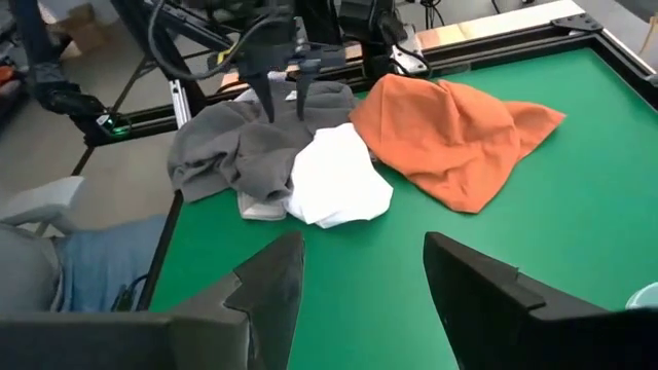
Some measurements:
<question>What's the camera's distance to the point at (x=291, y=163)?</question>
<answer>45.4 cm</answer>
<question>Distance of the point at (x=15, y=301) relative to the point at (x=208, y=226)?</question>
<answer>32.5 cm</answer>
<question>What's the extra depth of the point at (x=208, y=226) beyond the point at (x=581, y=252)?</question>
<answer>13.8 cm</answer>
<question>What is the Euclidean distance between the point at (x=565, y=274) and the point at (x=581, y=252)?</question>
<answer>3.5 cm</answer>
<question>Give the depth of the point at (x=565, y=274) relative to the camera.</question>
<answer>35.6 cm</answer>
<question>How far does the camera sit from the point at (x=15, y=301)?</question>
<answer>51.3 cm</answer>
